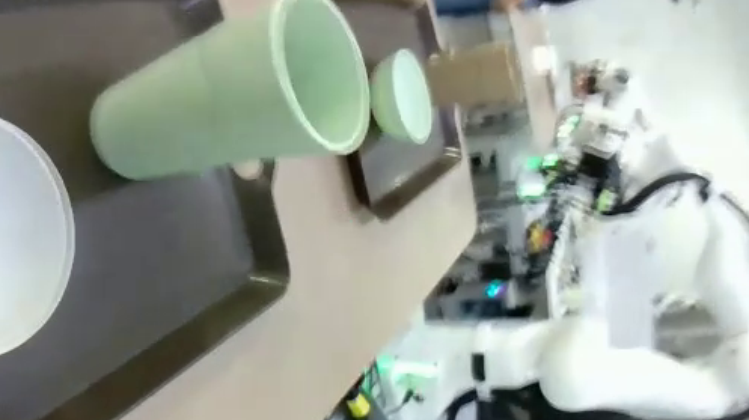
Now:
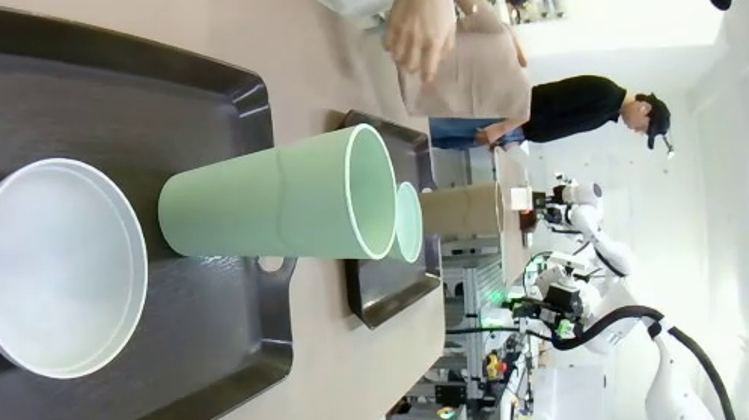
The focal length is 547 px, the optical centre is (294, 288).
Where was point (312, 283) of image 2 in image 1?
[308, 181]
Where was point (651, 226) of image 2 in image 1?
[683, 83]
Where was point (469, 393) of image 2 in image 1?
[512, 269]
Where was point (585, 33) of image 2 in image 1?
out of view
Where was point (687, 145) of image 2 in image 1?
out of view
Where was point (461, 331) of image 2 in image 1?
[498, 205]
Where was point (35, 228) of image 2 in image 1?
out of view
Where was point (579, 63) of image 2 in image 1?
out of view
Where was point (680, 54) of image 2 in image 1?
out of view
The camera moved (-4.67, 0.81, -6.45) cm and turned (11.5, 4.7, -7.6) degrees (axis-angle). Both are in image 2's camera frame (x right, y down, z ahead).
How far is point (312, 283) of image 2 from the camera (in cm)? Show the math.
Same point in image 1: (308, 181)
Lens distortion: small
With the camera's turn undone = (308, 181) rotated by (-11.5, -4.7, 7.6) degrees = (270, 292)
Shift in x = 270 − 312 = -42 px
Pixels from centre = 270 − 294 = -24 px
Depth = (focal length × move right − pixels from centre × move ahead) ÷ shift = (547 × (-4.67) − (-24) × (-6.45)) ÷ (-42) = (-2554.49 − 154.8) ÷ (-42) = -2709.29 ÷ (-42) = 64.5 cm
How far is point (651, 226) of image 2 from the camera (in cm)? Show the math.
Same point in image 1: (683, 83)
Lens distortion: too large to triangulate
Depth ≈ 385.0 cm
